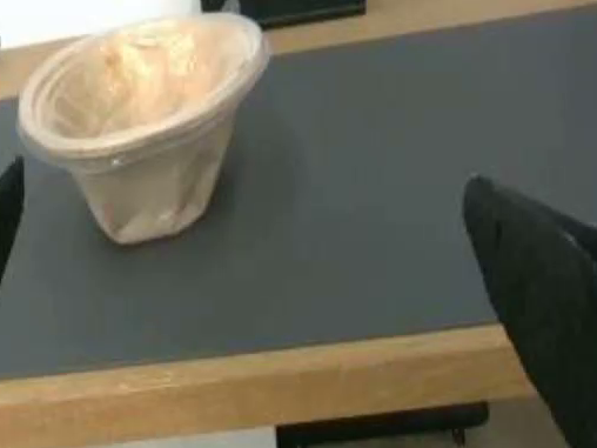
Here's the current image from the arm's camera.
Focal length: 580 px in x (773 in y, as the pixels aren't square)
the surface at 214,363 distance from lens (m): 0.259
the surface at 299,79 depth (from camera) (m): 0.532
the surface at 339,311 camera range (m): 0.280
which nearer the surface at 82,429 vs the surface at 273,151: surface at 82,429
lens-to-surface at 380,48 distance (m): 0.576
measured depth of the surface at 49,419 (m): 0.253
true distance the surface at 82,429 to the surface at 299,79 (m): 0.339
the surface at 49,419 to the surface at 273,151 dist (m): 0.220
